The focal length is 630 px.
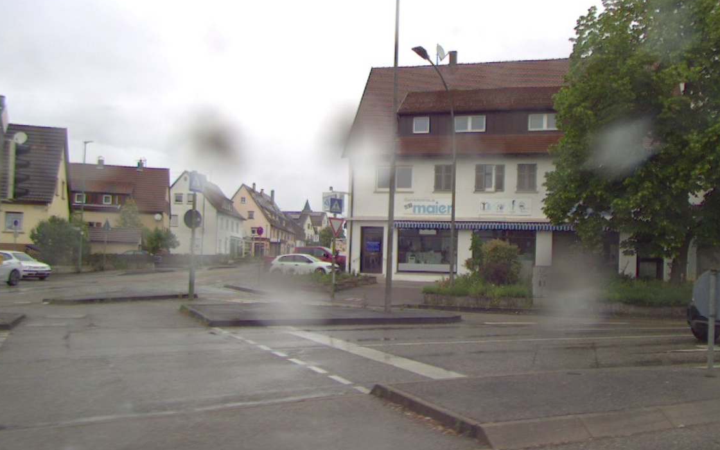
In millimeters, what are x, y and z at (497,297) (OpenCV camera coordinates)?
(4717, 2404, 21514)

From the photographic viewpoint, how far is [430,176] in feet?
111

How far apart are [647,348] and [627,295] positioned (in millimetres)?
10918

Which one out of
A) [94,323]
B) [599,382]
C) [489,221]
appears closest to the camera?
[599,382]

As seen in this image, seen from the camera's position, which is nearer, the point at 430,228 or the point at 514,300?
the point at 514,300

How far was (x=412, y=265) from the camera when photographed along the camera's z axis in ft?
112

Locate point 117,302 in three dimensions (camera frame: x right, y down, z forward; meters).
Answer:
(-6.53, 2.02, 17.16)

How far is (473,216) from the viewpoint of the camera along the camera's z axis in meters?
33.0

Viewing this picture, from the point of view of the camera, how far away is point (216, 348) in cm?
924

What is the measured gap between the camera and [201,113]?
20.3m

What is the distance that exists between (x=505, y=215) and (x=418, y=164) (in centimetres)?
537

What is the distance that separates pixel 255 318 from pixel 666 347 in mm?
7858

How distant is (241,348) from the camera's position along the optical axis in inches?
361

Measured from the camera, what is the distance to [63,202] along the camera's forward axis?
50.4 metres

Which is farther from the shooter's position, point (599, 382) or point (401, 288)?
point (401, 288)

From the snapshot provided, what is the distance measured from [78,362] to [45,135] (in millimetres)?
44020

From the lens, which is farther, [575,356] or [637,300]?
[637,300]

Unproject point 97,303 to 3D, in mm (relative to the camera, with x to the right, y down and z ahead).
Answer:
(-6634, 1934, 16135)

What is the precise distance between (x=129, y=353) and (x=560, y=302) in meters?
15.9

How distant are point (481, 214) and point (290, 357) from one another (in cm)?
2529

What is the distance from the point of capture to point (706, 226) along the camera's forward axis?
72.1ft

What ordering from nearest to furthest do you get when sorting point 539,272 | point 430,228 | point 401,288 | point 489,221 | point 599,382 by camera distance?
point 599,382, point 539,272, point 401,288, point 489,221, point 430,228

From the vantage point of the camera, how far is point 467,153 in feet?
110
